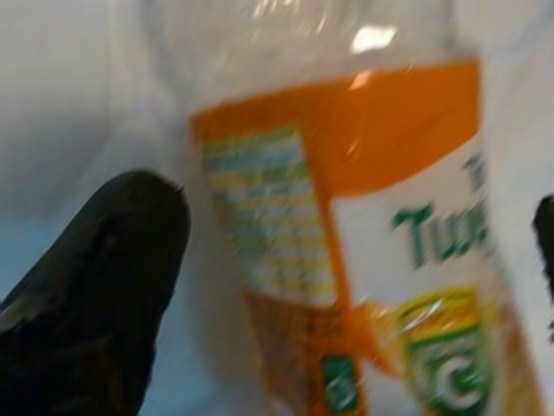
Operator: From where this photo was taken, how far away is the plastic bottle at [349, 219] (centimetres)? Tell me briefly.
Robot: 8.8 cm.
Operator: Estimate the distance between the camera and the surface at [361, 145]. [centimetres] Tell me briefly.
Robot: Looks like 8.6 cm.
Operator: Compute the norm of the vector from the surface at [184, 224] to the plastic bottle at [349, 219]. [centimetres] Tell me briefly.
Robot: roughly 3.3 cm
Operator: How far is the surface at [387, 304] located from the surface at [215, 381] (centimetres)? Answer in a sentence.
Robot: The distance is about 5.3 cm.
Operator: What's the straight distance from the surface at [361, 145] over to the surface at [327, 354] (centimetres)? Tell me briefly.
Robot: Somewhere around 3.7 cm.
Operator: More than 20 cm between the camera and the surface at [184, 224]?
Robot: no
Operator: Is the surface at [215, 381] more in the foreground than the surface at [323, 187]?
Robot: no
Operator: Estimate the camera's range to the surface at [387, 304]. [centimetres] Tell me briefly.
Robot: About 9.2 cm.
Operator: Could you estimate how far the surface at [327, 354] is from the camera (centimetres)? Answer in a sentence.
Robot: It's about 9.5 cm away.
